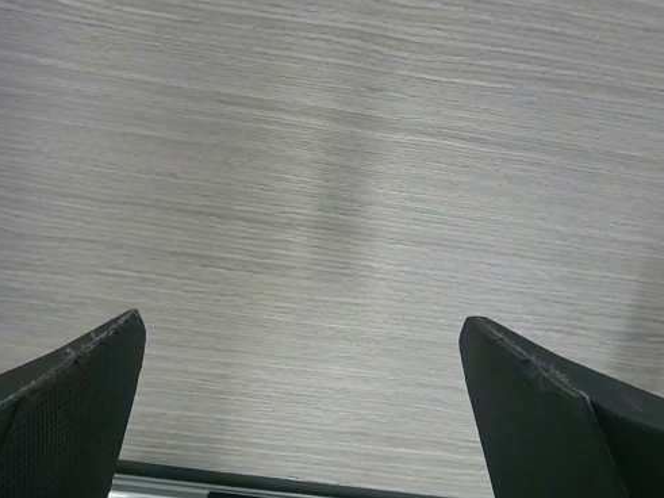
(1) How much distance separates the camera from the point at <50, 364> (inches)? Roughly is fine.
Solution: Approximately 4 inches.
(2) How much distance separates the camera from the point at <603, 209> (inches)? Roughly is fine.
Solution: Approximately 13 inches.
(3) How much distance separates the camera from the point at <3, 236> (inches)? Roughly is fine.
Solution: Approximately 12 inches.
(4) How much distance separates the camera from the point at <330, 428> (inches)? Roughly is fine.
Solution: Approximately 13 inches.
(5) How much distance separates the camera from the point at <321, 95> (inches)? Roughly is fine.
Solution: Approximately 12 inches.
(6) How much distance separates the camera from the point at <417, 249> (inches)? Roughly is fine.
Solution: Approximately 13 inches.
